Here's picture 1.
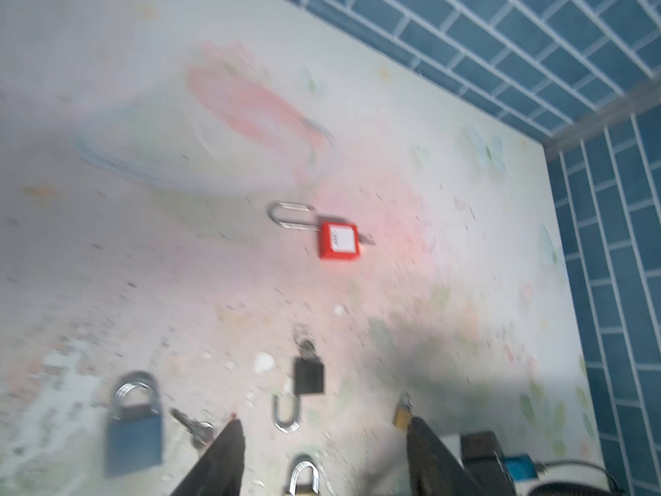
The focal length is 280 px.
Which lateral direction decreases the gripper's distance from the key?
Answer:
left
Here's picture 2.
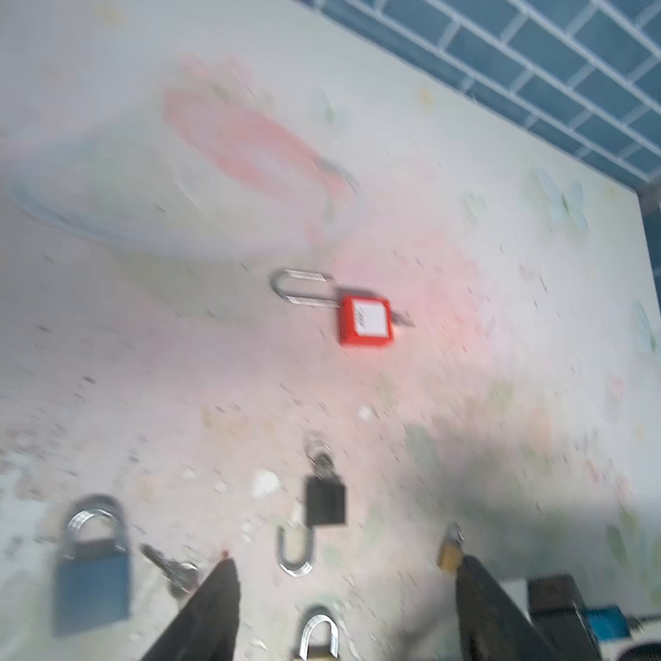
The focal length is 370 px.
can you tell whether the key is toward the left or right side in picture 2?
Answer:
left
